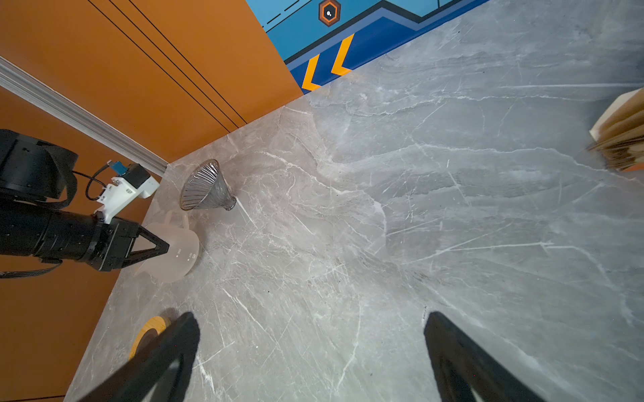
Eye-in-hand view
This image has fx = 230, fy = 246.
Estimate the camera's range to the orange wall at pixel (140, 86). Reply in plain English.
Answer:
The orange wall at pixel (140, 86) sits about 601 mm away.
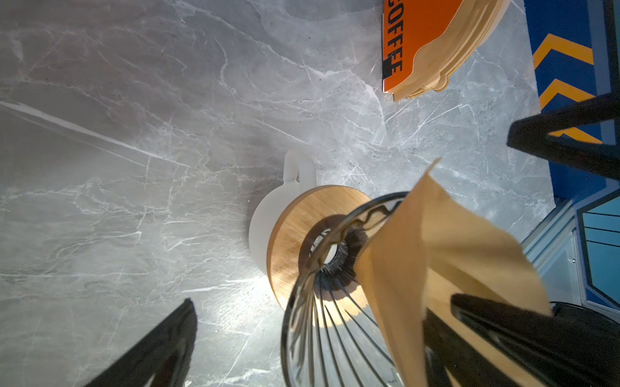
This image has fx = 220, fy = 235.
Estimate the camera's range to the desk at pixel (134, 133). Reply in plain English.
Answer:
The desk at pixel (134, 133) sits about 191 mm away.
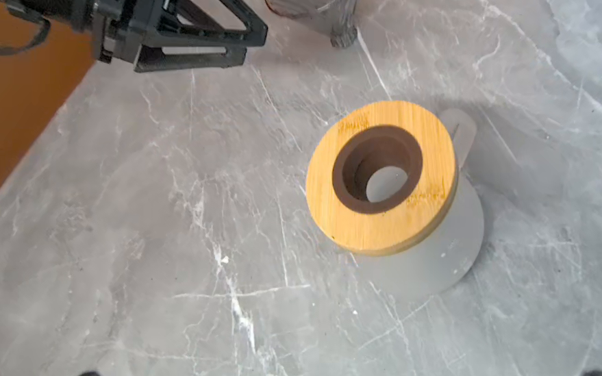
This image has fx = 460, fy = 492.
Estimate the camera's range to the spot at pixel (570, 260). Reply in plain English.
Answer:
The spot at pixel (570, 260) sits about 306 mm away.
